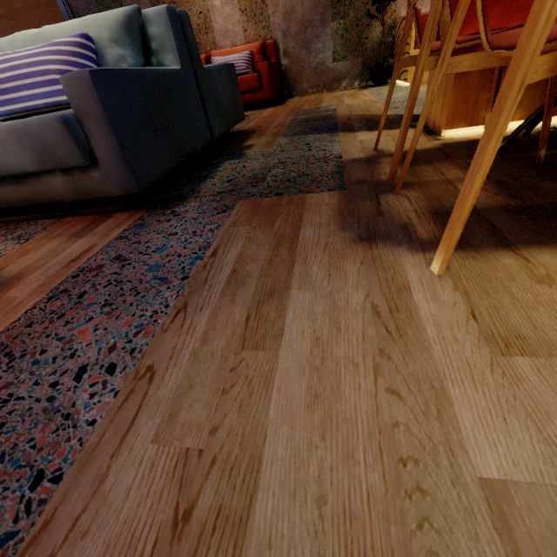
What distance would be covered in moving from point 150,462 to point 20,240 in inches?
57.9

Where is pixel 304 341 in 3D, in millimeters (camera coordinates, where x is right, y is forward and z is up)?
(56, 604, -137)

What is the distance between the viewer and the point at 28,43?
1.57 m

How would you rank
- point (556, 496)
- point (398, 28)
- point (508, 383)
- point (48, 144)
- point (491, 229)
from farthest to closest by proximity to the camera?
1. point (398, 28)
2. point (48, 144)
3. point (491, 229)
4. point (508, 383)
5. point (556, 496)

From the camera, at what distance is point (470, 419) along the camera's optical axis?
433 mm

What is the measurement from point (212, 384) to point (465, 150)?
163cm

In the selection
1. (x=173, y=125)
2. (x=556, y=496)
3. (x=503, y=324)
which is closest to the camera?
(x=556, y=496)

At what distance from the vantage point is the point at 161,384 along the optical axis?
1.88ft

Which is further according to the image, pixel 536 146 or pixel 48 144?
pixel 536 146

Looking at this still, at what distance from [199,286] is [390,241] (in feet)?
1.96

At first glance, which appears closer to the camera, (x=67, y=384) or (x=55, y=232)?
(x=67, y=384)

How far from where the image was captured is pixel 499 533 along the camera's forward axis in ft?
1.09

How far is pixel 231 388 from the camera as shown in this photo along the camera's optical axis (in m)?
0.54

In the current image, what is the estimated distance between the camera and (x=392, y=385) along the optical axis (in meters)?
0.50

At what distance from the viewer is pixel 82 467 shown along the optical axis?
46 cm

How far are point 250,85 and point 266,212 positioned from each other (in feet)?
13.6

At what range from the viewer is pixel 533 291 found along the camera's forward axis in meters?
0.62

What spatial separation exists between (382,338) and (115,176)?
4.41 ft

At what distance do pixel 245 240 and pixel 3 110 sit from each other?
1752 millimetres

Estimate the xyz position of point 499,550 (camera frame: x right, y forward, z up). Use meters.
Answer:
(0.25, 0.32, -0.31)

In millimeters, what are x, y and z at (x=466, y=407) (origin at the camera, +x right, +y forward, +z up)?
(302, 448, -208)

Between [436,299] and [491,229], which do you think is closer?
[436,299]

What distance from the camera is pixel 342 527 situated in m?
0.36
